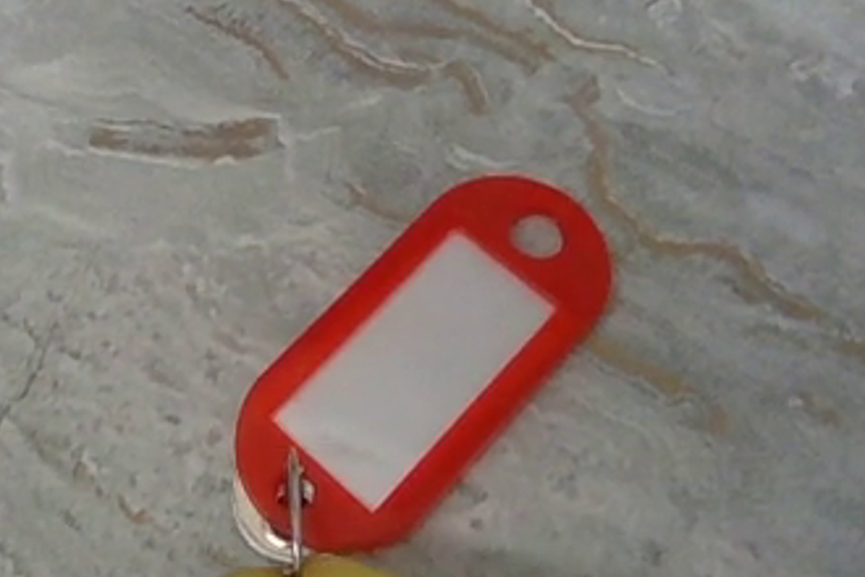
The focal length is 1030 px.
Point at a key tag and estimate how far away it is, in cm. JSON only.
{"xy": [402, 381], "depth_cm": 10.8}
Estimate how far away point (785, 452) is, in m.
0.102
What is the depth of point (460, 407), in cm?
10.6
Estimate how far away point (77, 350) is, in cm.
11.7
